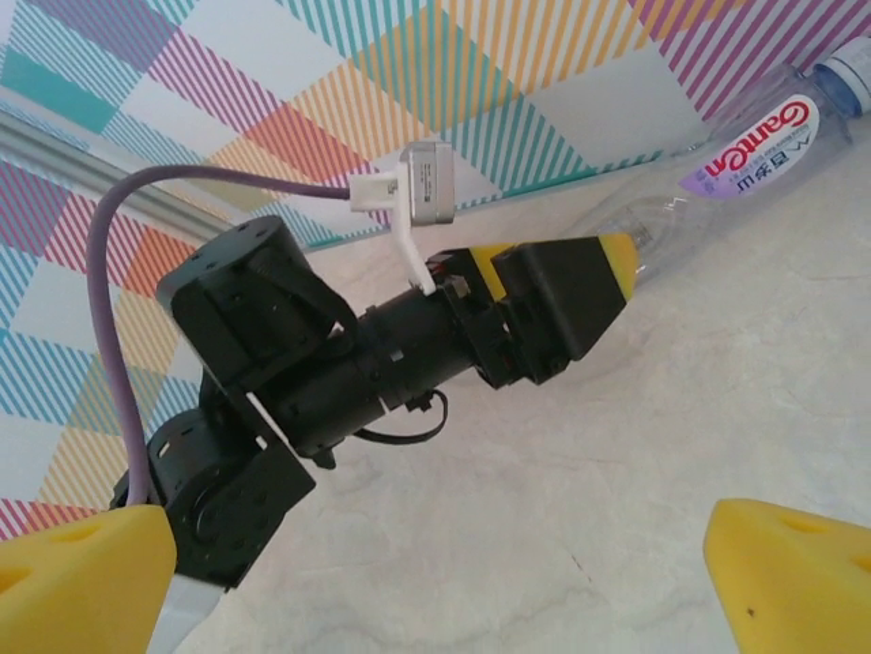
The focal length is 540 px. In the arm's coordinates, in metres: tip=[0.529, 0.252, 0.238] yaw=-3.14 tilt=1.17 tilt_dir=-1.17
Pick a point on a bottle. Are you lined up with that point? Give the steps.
Bottle: at (779, 135)
Spot straight below the gripper: (780, 603)
Gap right in the picture: about 0.074 m
Gap up in the picture: about 0.196 m
Picture right, in the arm's axes = (cos(yaw), sin(yaw)) = (cos(-3.14), sin(-3.14)) = (-1.000, -0.002)
Picture up, in the arm's axes = (-sin(yaw), cos(yaw)) = (0.002, -1.000)
Move = gap right * picture right + gap up * picture up = 0.074 * (-1.000, -0.002) + 0.196 * (0.002, -1.000) = (-0.074, -0.196) m
New position = tip + move = (0.529, 0.252) + (-0.074, -0.196) = (0.455, 0.056) m
Length of the move = sqrt((-0.074)^2 + (-0.196)^2) = 0.210 m
Lined up (within 0.02 m)? 0.210 >= 0.02, so no
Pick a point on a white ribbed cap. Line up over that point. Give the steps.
White ribbed cap: at (848, 61)
Spot straight below the gripper: (780, 603)
Gap right in the picture: about 0.112 m
Gap up in the picture: about 0.227 m
Picture right, in the arm's axes = (cos(yaw), sin(yaw)) = (cos(-3.14), sin(-3.14)) = (-1.000, -0.002)
Picture up, in the arm's axes = (-sin(yaw), cos(yaw)) = (0.002, -1.000)
Move = gap right * picture right + gap up * picture up = 0.112 * (-1.000, -0.002) + 0.227 * (0.002, -1.000) = (-0.112, -0.227) m
New position = tip + move = (0.529, 0.252) + (-0.112, -0.227) = (0.417, 0.025) m
Length of the move = sqrt((-0.112)^2 + (-0.227)^2) = 0.253 m
Already lined up (within 0.02 m)? 0.253 >= 0.02, so no
